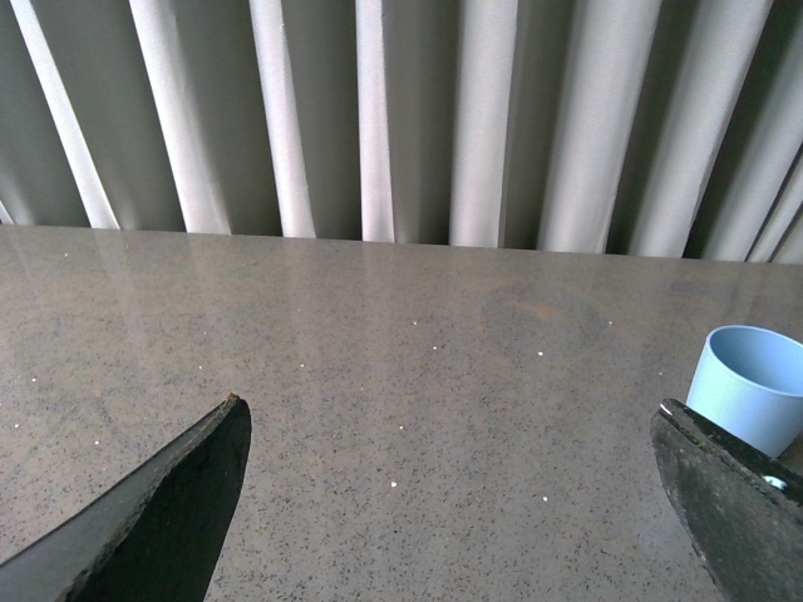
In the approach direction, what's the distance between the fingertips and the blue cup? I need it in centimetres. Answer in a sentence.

To be level with the blue cup, the gripper must still advance 18.0 cm.

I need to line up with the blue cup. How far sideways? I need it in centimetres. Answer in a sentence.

Relative to the jaws, the side-to-side position of the blue cup is 22.0 cm to the right.

